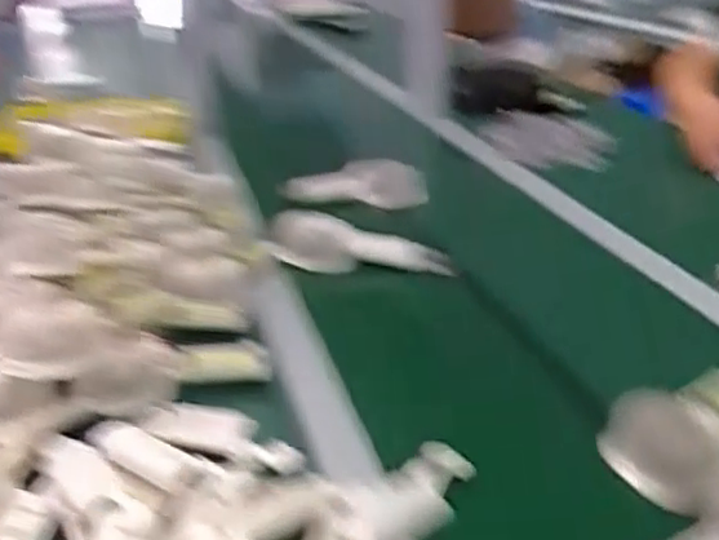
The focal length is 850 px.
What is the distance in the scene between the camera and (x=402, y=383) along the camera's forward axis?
1.032 meters

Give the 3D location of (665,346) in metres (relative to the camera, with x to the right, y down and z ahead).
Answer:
(0.494, 0.124, 1.362)

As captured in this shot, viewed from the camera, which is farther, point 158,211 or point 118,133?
point 118,133

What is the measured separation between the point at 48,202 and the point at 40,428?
0.454m

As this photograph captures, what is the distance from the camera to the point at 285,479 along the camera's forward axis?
2.064ft

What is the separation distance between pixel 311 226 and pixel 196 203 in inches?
6.46

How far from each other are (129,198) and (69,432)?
45.3cm

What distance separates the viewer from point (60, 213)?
1008 mm

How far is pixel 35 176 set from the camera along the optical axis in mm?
1147

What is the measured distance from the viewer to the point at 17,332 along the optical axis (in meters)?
0.761

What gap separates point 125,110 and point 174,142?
13.0cm

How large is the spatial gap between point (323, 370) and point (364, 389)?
0.638ft

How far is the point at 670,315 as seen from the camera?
4.364ft

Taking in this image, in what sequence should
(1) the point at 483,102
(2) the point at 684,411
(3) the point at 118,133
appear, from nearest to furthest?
(2) the point at 684,411 → (3) the point at 118,133 → (1) the point at 483,102

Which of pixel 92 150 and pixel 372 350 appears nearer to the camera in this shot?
pixel 372 350

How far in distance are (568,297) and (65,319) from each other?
0.938 metres

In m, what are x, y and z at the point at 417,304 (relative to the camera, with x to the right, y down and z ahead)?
(0.071, 0.042, 1.033)

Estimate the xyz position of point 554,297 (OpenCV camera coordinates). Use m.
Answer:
(0.339, 0.048, 1.467)

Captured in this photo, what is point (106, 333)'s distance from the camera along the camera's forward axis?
2.522 ft

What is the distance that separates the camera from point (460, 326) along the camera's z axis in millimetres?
1011

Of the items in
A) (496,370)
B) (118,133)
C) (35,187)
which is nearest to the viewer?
(496,370)

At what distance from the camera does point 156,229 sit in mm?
1007

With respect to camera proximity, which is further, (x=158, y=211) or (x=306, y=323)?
(x=158, y=211)
